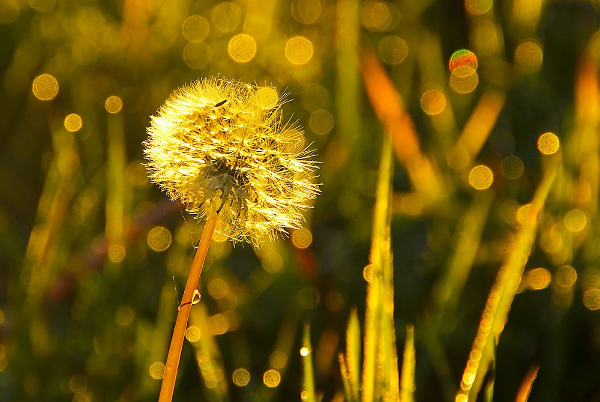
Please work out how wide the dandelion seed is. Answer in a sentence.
The real width of the dandelion seed is roughly 4.3 centimeters.
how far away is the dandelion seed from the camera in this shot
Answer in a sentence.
The dandelion seed sits 22.1 centimeters from the camera.
